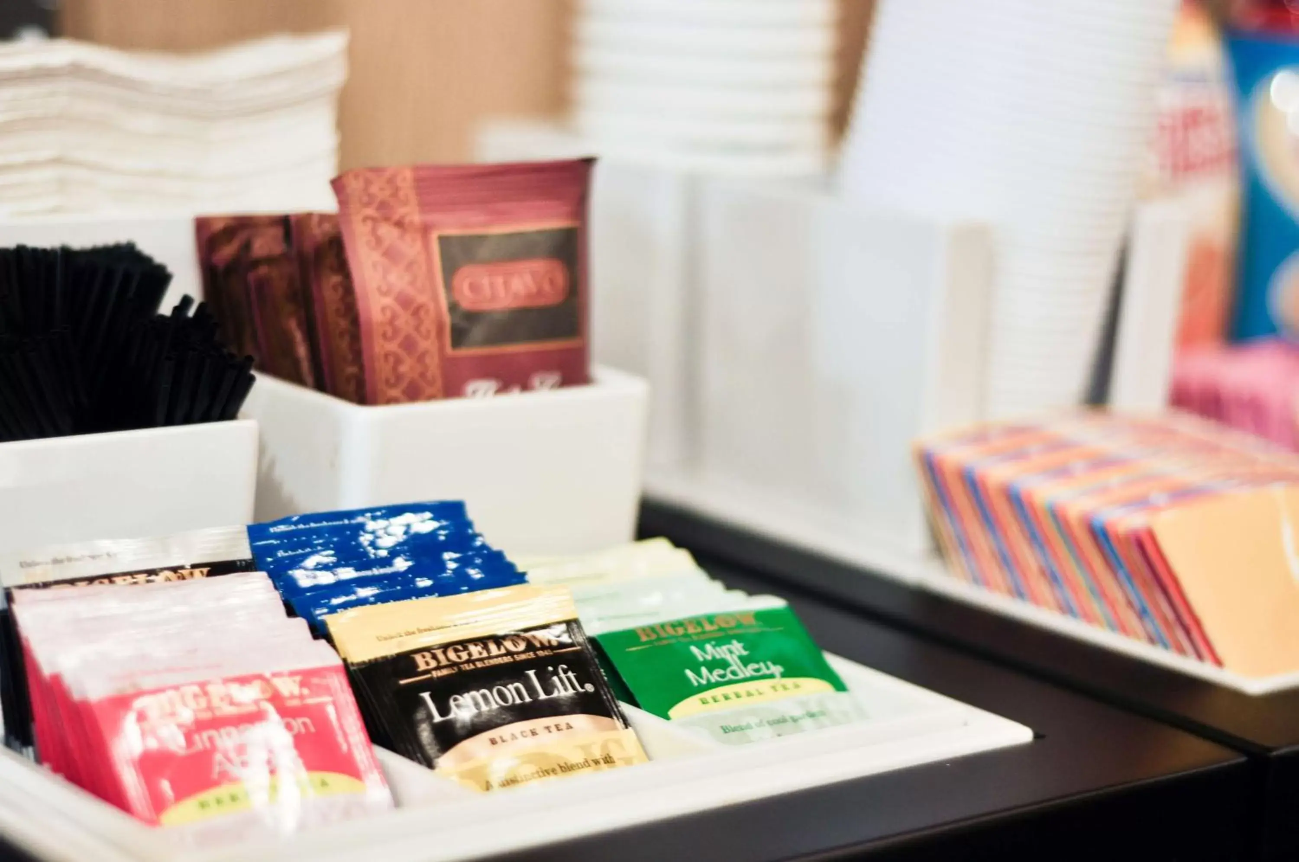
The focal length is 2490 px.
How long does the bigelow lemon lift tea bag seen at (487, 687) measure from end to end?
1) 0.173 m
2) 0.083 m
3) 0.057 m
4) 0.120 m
2
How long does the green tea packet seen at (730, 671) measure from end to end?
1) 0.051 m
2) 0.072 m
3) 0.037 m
2
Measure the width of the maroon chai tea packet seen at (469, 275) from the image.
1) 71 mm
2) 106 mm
1
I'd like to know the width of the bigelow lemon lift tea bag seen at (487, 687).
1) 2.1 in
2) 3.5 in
1
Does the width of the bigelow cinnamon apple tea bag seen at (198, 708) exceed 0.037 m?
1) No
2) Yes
2
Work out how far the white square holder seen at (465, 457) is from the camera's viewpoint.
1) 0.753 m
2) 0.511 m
1
